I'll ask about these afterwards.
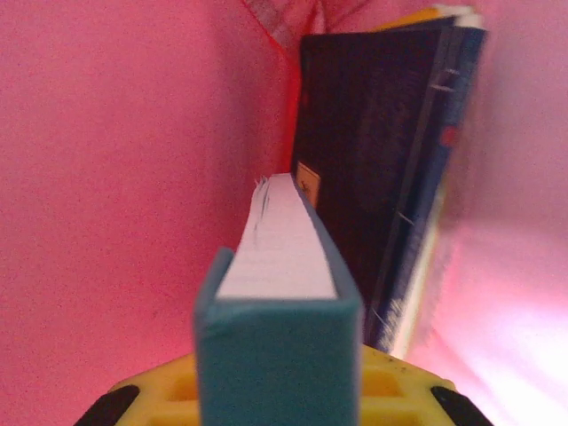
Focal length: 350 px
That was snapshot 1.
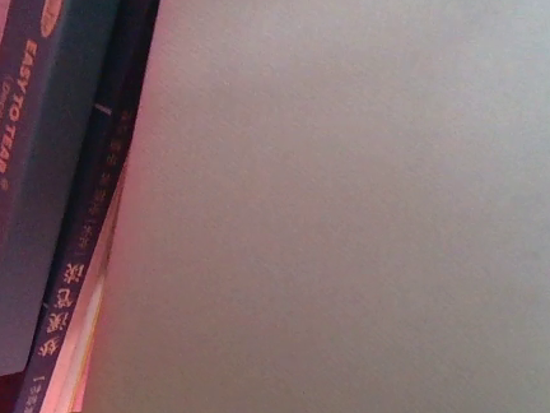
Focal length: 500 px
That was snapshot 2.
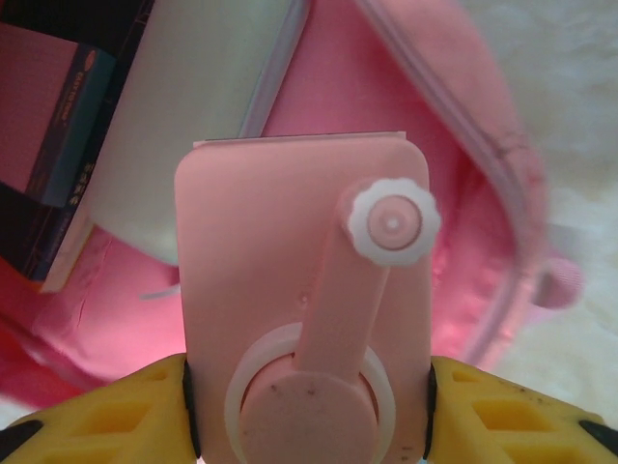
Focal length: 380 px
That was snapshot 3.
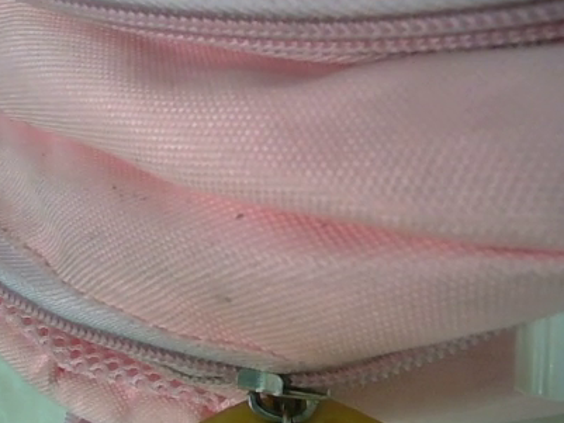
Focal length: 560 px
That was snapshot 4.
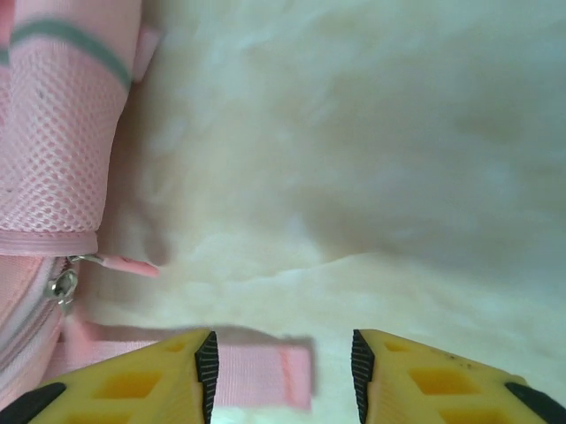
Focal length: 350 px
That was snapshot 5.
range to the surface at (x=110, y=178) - 188 mm.
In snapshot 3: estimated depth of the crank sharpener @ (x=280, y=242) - 79 mm.
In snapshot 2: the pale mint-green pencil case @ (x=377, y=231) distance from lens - 59 mm.
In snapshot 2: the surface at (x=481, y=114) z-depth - 56 mm.
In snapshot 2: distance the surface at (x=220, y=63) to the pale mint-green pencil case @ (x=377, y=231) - 28 mm.
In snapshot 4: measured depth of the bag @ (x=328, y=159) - 72 mm.
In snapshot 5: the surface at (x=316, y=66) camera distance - 164 mm.
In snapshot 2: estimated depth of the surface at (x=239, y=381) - 64 mm.
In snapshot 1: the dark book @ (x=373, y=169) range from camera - 156 mm.
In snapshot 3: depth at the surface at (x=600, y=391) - 193 mm.
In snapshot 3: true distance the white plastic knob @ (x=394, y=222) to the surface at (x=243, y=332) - 40 mm.
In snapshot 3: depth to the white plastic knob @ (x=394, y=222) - 64 mm.
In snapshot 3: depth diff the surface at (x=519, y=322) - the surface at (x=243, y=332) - 79 mm.
